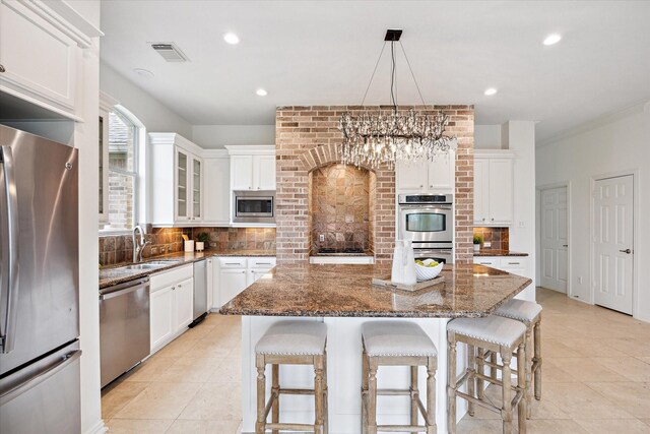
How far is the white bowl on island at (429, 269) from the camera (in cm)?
229.3
